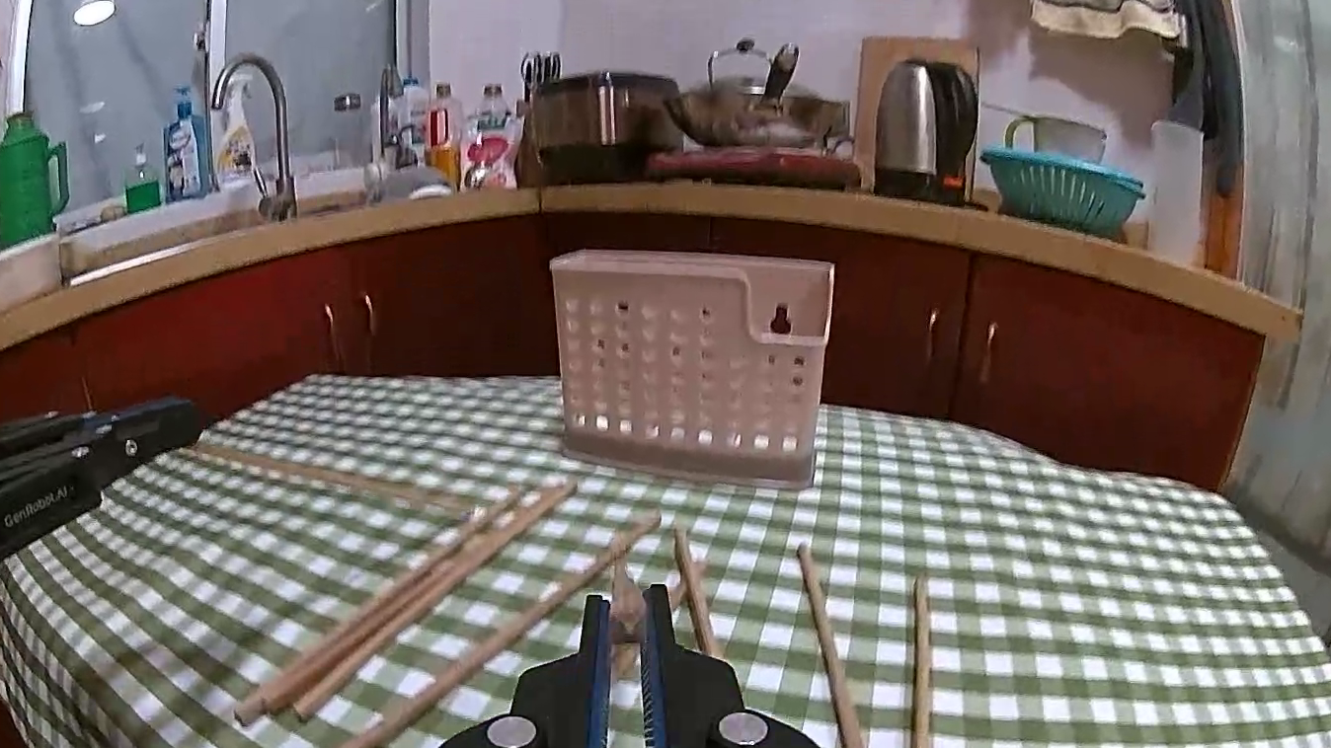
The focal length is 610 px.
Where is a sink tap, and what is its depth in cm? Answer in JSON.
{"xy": [279, 206], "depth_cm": 101.2}
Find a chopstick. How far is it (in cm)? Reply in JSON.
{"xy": [515, 629], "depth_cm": 28.3}
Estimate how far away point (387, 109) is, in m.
1.160
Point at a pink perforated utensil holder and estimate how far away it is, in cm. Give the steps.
Pixel: (691, 357)
Edge pixels: (559, 354), (821, 375)
Apparent size = √((821 − 559)² + (375 − 354)²) = 263 px
Physical size ≈ 17.8 cm
Depth = focal length × physical size / apparent size = 610 × 17.8 / 263 = 41.3 cm
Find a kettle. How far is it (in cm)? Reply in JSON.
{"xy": [926, 116], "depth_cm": 68.7}
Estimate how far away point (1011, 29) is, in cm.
74.5
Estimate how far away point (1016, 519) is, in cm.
35.0
